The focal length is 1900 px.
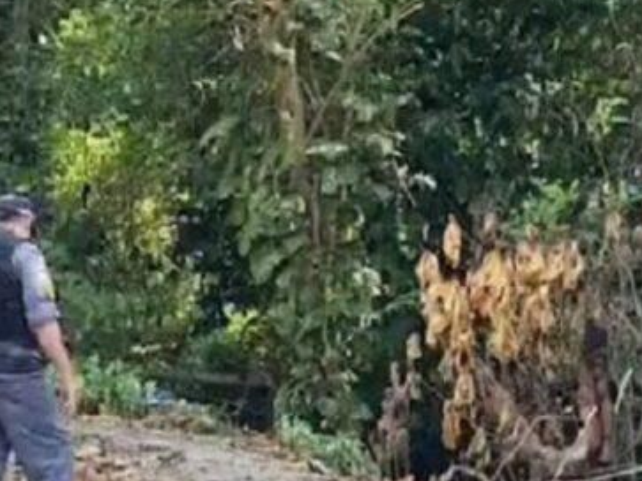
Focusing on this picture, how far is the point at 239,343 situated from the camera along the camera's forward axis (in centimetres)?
1316

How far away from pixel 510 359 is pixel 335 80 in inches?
88.8

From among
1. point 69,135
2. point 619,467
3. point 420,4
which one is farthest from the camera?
point 69,135

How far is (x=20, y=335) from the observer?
7481 millimetres

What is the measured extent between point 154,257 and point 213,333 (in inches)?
29.1

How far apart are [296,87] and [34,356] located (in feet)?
14.3

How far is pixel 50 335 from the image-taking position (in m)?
7.40

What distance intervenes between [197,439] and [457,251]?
1.96 m

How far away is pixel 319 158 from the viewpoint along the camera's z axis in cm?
1154

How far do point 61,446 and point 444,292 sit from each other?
3228 millimetres

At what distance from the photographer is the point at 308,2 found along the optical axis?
1132 cm

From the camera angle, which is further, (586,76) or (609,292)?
(586,76)

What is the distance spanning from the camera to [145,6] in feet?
40.8

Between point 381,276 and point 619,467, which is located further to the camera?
point 381,276

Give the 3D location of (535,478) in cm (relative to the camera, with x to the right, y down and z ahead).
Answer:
(117, 130, 1028)

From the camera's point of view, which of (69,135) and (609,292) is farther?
(69,135)

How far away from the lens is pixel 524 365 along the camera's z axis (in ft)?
34.0

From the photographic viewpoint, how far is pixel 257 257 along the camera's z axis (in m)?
12.0

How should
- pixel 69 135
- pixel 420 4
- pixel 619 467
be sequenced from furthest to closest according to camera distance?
1. pixel 69 135
2. pixel 420 4
3. pixel 619 467

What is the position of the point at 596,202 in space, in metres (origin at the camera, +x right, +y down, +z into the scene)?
(1.70, -0.24, 11.62)

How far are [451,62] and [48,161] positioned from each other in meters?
3.47

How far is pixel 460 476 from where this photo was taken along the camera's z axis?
10950 millimetres

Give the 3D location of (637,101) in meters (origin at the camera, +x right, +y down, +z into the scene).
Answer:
(2.13, -0.94, 12.66)
